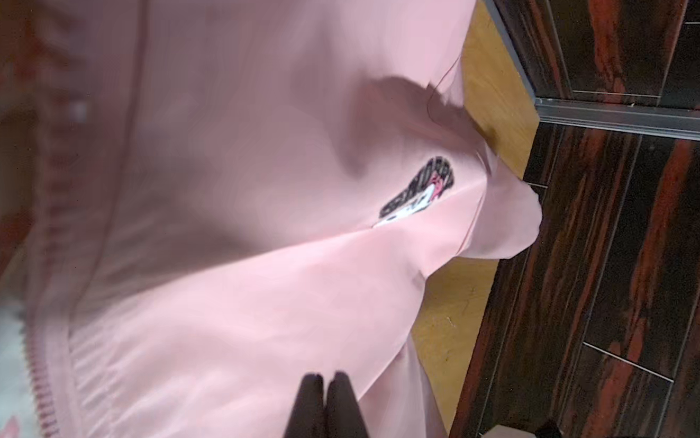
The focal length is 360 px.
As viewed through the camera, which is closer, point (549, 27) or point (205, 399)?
point (205, 399)

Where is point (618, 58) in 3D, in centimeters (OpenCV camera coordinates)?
(33.4, -19.0, 46.3)

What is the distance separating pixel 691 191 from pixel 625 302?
184 millimetres

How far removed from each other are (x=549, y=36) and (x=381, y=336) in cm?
41.8

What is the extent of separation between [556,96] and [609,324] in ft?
1.200

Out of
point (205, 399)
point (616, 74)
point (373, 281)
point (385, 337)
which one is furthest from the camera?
point (616, 74)

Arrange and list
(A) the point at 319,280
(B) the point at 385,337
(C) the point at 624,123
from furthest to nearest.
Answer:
(C) the point at 624,123, (B) the point at 385,337, (A) the point at 319,280

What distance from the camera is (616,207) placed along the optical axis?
629 millimetres

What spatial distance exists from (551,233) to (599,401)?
0.255 meters

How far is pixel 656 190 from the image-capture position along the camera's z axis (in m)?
0.603

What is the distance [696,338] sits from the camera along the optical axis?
569 millimetres

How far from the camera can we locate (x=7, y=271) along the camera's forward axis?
0.282 feet

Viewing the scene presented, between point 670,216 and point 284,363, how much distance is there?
67.8cm

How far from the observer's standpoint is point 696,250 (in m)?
0.575

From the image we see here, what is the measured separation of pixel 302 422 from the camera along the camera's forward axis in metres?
0.076

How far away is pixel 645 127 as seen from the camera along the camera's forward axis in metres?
0.606

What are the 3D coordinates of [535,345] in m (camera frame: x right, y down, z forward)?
(0.323, 0.205, 0.675)

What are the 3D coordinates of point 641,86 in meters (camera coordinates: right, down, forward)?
(0.406, -0.176, 0.524)

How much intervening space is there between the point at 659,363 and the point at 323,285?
2.124 feet

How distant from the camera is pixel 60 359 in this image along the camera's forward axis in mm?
91

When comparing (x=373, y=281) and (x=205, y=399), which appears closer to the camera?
(x=205, y=399)

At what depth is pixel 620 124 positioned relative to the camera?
0.623 m

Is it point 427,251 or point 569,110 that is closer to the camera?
point 427,251
